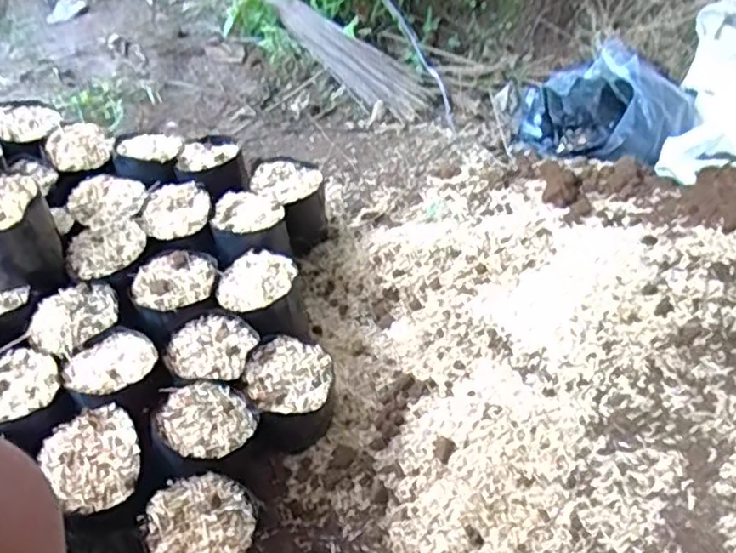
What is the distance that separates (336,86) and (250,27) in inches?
8.35

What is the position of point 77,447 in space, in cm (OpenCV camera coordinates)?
(-26.1, 15.4, 60.6)

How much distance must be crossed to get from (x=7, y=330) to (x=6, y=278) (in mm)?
62

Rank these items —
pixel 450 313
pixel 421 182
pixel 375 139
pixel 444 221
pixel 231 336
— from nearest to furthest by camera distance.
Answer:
pixel 231 336, pixel 450 313, pixel 444 221, pixel 421 182, pixel 375 139

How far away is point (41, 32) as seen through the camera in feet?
4.072

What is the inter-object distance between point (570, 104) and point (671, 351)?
2.075 feet

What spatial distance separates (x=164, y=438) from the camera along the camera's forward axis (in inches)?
24.77

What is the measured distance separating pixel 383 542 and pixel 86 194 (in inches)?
21.44

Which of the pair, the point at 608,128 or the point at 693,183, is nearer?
the point at 693,183

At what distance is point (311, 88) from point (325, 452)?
0.748 metres

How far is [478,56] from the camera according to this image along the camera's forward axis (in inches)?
55.50

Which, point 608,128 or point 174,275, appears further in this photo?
point 608,128

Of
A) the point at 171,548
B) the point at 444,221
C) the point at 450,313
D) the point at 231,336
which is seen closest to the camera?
the point at 171,548

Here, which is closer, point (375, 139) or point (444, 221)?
point (444, 221)

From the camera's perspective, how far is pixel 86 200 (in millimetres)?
833

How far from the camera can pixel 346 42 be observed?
1.300m

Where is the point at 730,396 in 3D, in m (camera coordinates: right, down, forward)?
(0.308, 0.101, 0.572)

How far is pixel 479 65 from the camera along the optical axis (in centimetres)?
132.7

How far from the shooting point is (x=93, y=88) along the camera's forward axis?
1133mm

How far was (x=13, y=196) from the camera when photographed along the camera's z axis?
0.705 metres

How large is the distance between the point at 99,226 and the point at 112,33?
25.55 inches

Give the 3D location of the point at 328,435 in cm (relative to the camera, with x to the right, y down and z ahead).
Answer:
(-4.3, 17.2, 73.3)

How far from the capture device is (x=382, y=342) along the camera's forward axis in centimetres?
83.1
